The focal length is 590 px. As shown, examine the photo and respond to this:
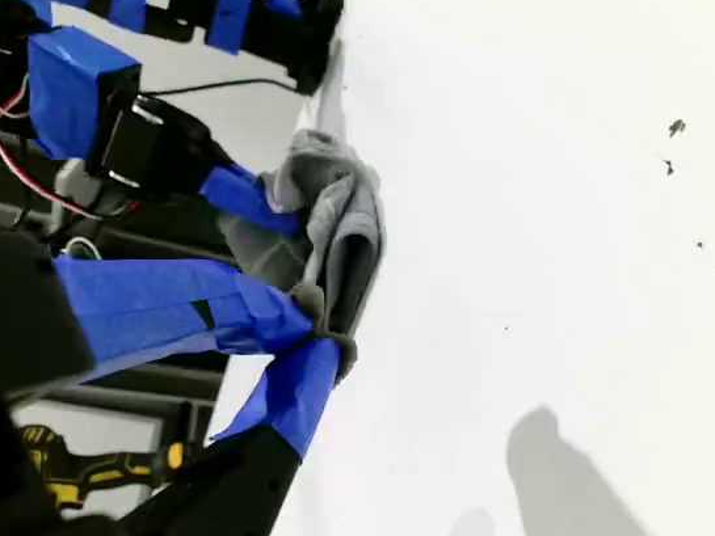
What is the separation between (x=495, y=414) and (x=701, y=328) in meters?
0.07

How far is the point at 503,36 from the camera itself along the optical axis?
215 millimetres

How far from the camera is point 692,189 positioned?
0.382 ft

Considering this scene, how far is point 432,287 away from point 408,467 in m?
0.07

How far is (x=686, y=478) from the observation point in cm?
10.2

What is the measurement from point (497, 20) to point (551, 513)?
0.17 m

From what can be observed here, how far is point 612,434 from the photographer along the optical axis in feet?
0.40

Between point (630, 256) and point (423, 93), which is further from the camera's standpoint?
point (423, 93)

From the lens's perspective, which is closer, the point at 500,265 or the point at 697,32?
the point at 697,32

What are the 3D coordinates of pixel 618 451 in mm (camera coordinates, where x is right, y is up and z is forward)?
(53, -37, 118)

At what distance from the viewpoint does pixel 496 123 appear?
0.674 feet

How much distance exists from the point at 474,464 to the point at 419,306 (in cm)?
7.7

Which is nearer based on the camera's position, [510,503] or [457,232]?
[510,503]

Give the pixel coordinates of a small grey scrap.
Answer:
[308, 300]

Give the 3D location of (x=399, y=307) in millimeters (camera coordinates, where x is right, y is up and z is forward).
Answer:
(18, -17, 251)

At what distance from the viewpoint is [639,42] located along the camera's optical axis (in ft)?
0.47

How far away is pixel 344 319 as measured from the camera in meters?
0.31

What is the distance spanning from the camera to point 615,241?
0.13 m
